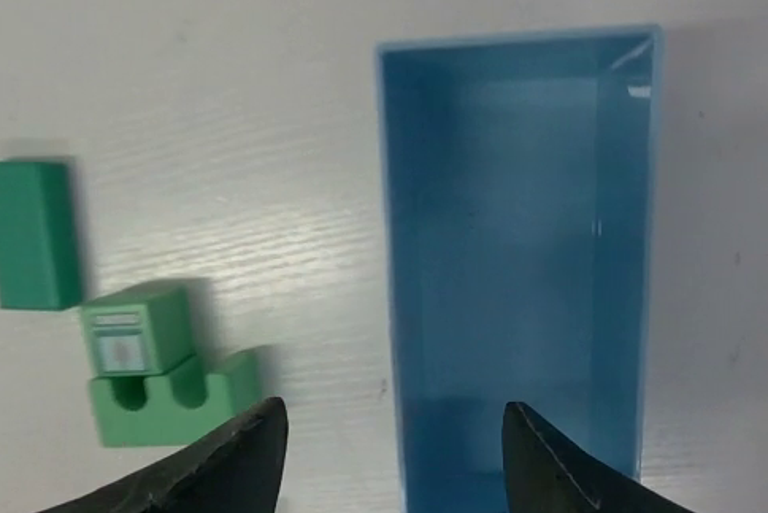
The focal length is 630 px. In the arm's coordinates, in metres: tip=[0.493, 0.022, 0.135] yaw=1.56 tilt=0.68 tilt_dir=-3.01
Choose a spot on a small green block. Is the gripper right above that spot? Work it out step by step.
Small green block: pixel (138, 332)
Where the gripper would land: (434, 327)
Offset right in the picture ≈ -0.112 m
Offset up in the picture ≈ 0.001 m
Picture right, in the arm's axes = (cos(yaw), sin(yaw)) = (cos(1.56), sin(1.56)) = (0.011, 1.000)
Picture up, in the arm's axes = (-sin(yaw), cos(yaw)) = (-1.000, 0.011)
Move = offset right · picture right + offset up · picture up = -0.112 · (0.011, 1.000) + 0.001 · (-1.000, 0.011) = (-0.002, -0.112) m
New position = tip + move = (0.493, 0.022) + (-0.002, -0.112) = (0.491, -0.090) m
Distance to move = √((-0.002)² + (-0.112)²) = 0.112 m
Lined up (within 0.02 m)? 0.112 ≥ 0.02, so no
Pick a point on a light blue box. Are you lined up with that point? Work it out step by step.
Light blue box: pixel (519, 140)
Where the gripper would land: (434, 327)
Offset right in the picture ≈ 0.032 m
Offset up in the picture ≈ 0.074 m
Picture right, in the arm's axes = (cos(yaw), sin(yaw)) = (cos(1.56), sin(1.56)) = (0.011, 1.000)
Picture up, in the arm's axes = (-sin(yaw), cos(yaw)) = (-1.000, 0.011)
Move = offset right · picture right + offset up · picture up = 0.032 · (0.011, 1.000) + 0.074 · (-1.000, 0.011) = (-0.074, 0.033) m
New position = tip + move = (0.493, 0.022) + (-0.074, 0.033) = (0.419, 0.055) m
Distance to move = √((-0.074)² + 0.033²) = 0.081 m
Lined up (within 0.02 m)? 0.081 ≥ 0.02, so no
